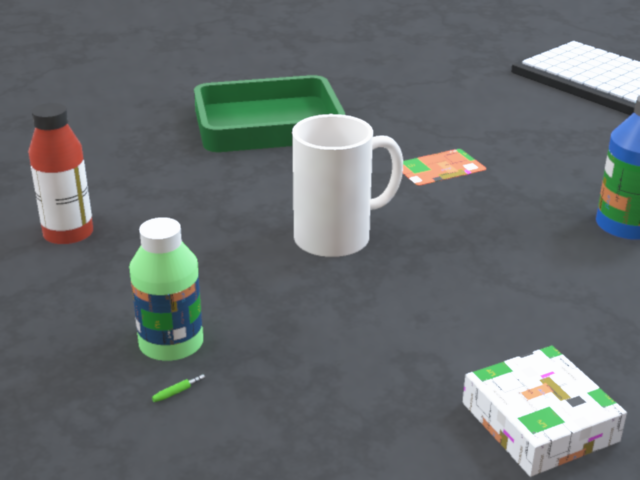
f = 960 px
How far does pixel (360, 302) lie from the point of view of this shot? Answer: 32 in.
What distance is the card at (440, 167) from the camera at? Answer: 41 in.
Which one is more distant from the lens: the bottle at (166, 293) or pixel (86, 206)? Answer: Pixel (86, 206).
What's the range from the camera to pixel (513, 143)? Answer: 43 in.
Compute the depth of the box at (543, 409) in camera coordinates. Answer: 26 in.
